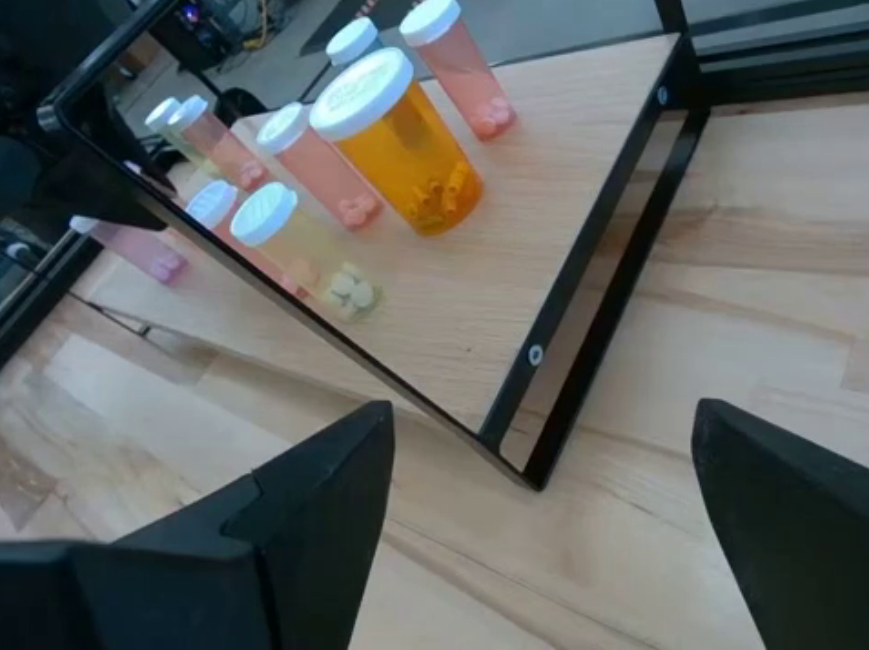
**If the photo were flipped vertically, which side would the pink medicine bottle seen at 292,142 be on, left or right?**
left

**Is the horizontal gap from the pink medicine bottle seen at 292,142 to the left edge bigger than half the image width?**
no

